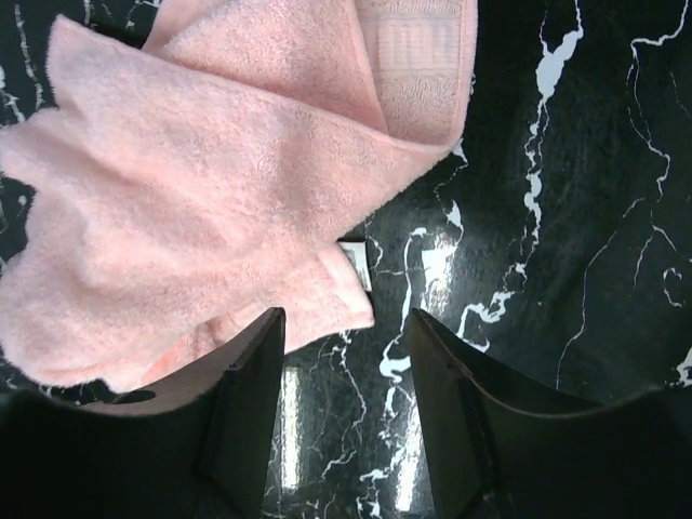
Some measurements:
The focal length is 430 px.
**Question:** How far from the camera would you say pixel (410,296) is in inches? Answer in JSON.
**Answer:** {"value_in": 9.7}

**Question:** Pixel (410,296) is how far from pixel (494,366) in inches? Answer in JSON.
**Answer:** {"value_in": 6.0}

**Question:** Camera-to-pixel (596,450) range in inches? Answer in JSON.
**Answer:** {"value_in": 1.7}

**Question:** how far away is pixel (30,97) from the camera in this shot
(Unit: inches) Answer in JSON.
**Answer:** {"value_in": 9.6}

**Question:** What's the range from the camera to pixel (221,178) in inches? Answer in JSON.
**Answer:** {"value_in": 7.5}

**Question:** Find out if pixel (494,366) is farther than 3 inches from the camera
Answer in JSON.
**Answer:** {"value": true}

